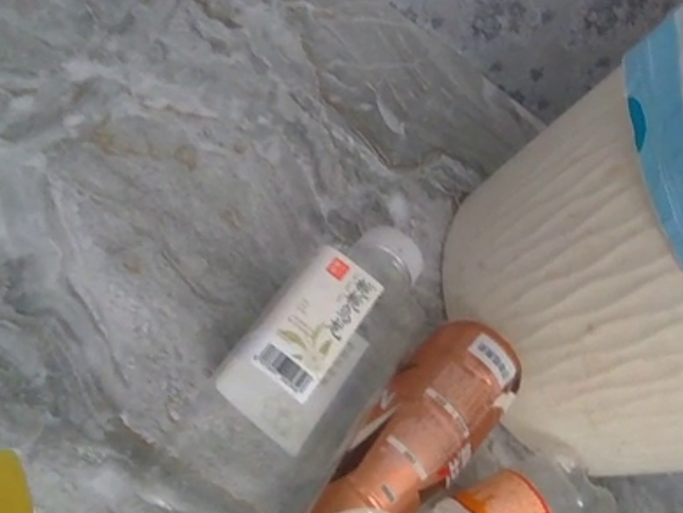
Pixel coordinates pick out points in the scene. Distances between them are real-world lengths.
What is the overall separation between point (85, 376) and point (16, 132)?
12.8 centimetres

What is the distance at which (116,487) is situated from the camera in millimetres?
308

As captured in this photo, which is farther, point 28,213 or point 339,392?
point 339,392

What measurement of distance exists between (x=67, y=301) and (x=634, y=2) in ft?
1.398

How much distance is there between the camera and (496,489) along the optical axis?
14.03 inches

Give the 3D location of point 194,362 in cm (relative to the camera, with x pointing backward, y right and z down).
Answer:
(-34.6, -7.3, 5.2)

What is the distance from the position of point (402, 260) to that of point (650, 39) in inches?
6.44

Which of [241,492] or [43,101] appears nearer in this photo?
[241,492]

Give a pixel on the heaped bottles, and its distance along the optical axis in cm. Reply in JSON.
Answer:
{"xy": [422, 424], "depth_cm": 33.0}

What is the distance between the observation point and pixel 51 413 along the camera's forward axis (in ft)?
1.004

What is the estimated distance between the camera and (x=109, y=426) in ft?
1.037

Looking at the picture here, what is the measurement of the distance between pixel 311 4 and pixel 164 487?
33.3cm

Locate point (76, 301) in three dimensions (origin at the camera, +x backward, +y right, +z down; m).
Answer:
(-0.328, -0.125, 0.021)

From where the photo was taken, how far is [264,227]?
39.4 cm

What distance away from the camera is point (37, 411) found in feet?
0.996

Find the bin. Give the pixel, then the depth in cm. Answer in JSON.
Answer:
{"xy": [580, 318], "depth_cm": 33.9}

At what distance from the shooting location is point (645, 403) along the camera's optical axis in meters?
0.333

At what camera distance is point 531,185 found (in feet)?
1.246

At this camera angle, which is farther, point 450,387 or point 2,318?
point 450,387
